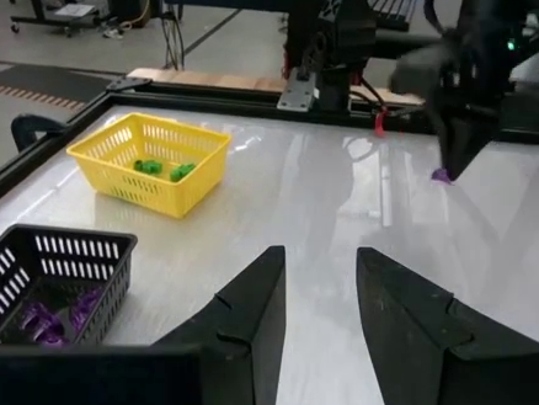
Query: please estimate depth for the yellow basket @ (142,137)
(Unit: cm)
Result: 51.7 centimetres
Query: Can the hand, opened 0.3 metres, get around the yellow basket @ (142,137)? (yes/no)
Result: Yes
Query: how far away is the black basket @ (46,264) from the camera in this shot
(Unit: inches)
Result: 13.7 inches
